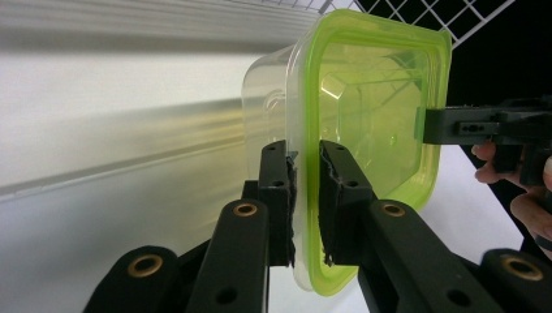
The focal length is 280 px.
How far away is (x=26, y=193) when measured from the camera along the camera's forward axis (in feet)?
0.450

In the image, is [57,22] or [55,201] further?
[57,22]

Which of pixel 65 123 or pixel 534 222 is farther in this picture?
pixel 534 222

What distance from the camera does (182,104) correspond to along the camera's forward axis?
7.63 inches

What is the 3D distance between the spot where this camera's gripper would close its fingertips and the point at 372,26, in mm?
83

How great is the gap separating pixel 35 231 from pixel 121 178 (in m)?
0.046

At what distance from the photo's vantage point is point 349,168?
8.7cm

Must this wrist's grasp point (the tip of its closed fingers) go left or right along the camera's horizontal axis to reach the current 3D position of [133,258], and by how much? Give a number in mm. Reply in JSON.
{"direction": "left", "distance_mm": 39}

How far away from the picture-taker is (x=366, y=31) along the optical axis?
0.134 meters

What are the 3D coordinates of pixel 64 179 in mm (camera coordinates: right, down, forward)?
(-109, 12, 144)

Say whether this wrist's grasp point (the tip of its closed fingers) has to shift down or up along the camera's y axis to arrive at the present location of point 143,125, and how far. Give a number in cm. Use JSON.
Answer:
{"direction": "up", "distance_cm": 2.6}

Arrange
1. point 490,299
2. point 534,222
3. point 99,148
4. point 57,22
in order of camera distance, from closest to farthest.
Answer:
point 490,299, point 99,148, point 57,22, point 534,222

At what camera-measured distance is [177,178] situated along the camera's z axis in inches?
7.17

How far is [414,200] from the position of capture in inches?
8.39

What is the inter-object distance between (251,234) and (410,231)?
0.036 metres

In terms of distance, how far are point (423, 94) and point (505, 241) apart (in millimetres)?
316

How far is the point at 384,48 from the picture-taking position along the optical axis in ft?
0.567

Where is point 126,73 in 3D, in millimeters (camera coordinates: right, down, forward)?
(-97, -54, 182)

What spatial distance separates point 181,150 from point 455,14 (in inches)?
11.37

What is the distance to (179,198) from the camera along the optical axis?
17.6cm

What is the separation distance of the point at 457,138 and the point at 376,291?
17.0 cm

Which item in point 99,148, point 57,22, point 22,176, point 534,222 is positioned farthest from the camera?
point 534,222

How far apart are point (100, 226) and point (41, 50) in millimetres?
106

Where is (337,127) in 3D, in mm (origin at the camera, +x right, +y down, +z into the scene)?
(39, -19, 178)

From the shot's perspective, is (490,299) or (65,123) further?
(65,123)

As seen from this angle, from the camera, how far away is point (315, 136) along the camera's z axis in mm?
99

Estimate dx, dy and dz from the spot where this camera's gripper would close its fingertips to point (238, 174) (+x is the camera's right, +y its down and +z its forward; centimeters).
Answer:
(-3.7, 0.5, 9.5)
